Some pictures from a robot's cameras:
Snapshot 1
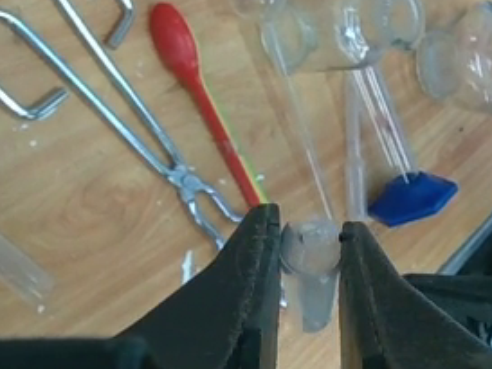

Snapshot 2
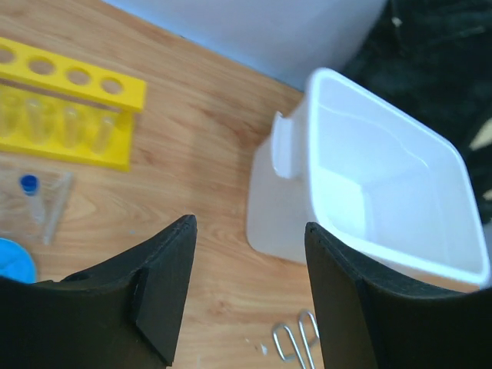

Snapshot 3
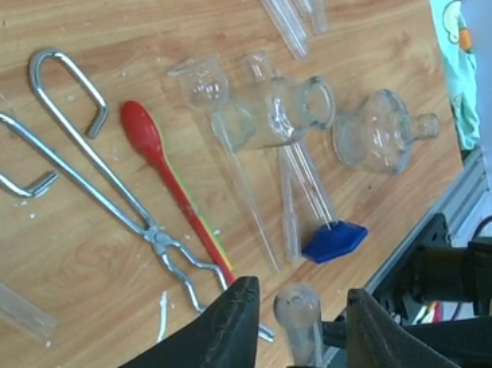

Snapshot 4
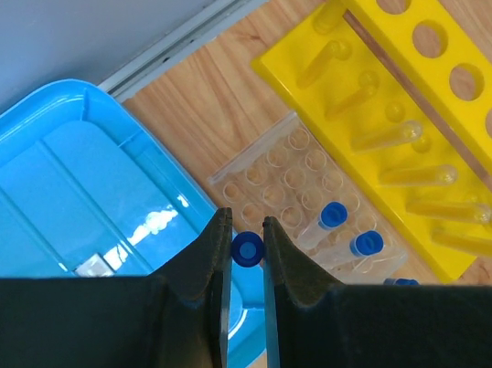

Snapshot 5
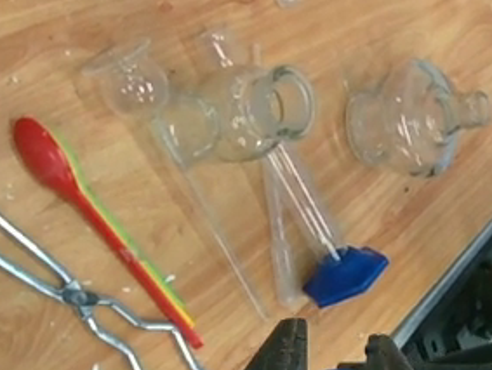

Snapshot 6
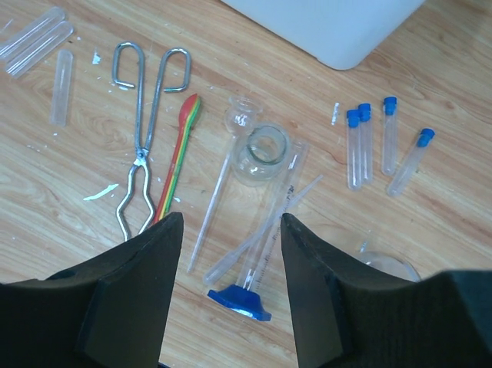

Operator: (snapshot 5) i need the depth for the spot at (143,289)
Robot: Relative to the camera, the spot at (143,289) sits at a depth of 13.8 inches.
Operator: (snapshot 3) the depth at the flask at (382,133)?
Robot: The range from the camera to the flask at (382,133) is 18.1 inches.
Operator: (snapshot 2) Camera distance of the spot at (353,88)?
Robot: The spot at (353,88) appears at a camera distance of 15.7 inches.
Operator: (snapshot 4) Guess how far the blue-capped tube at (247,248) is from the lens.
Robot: In camera coordinates, the blue-capped tube at (247,248) has a depth of 5.0 inches.
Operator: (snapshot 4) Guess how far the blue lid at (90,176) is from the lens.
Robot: Relative to the camera, the blue lid at (90,176) sits at a depth of 9.8 inches.
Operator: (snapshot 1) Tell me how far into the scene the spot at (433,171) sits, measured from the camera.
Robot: The spot at (433,171) sits 19.8 inches from the camera.
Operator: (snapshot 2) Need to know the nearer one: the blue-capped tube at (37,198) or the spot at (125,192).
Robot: Of the blue-capped tube at (37,198) and the spot at (125,192), the one in front from the camera's view is the blue-capped tube at (37,198).
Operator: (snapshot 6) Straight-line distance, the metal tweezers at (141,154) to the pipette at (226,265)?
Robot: Straight-line distance, the metal tweezers at (141,154) to the pipette at (226,265): 5.3 inches.
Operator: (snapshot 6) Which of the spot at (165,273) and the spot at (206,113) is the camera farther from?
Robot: Between the spot at (165,273) and the spot at (206,113), the greater distance from the camera belongs to the spot at (206,113).
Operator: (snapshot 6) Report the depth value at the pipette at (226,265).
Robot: The image puts the pipette at (226,265) at a depth of 11.2 inches.
